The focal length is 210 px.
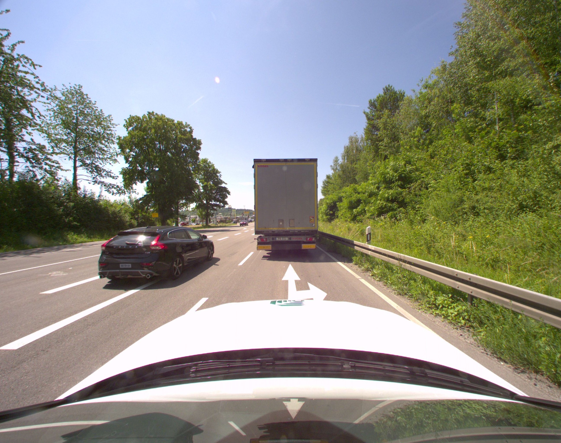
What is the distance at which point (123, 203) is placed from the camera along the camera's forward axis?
3205 cm

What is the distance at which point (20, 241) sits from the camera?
15.3 m

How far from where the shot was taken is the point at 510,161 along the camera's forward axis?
8.93 meters

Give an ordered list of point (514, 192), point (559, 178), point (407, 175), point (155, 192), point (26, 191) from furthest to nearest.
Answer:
point (155, 192), point (26, 191), point (407, 175), point (514, 192), point (559, 178)

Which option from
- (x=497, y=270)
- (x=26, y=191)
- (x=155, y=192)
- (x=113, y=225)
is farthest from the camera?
(x=155, y=192)

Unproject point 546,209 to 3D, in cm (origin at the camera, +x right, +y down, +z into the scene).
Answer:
(806, -33, 645)

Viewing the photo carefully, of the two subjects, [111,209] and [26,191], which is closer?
[26,191]

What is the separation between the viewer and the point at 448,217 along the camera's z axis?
9.79 metres

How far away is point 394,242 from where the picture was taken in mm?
10636

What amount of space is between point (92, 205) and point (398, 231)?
31.2m

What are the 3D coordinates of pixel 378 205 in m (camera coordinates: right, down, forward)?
(7.05, -1.09, 15.80)

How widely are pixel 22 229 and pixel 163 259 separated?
21.1m

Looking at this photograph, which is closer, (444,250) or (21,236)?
(444,250)

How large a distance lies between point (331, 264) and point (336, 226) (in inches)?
607

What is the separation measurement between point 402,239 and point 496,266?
4.39 metres

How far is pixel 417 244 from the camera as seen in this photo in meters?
8.58

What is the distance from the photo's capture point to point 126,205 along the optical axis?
34.9 meters

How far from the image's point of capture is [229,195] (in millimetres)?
56704

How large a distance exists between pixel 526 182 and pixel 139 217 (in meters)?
42.4

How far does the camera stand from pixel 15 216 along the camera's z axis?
15.9 metres

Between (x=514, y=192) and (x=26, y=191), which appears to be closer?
(x=514, y=192)

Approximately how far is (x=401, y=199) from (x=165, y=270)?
13.4 meters

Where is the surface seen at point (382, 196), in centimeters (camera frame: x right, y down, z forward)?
(668, -158, 1436)
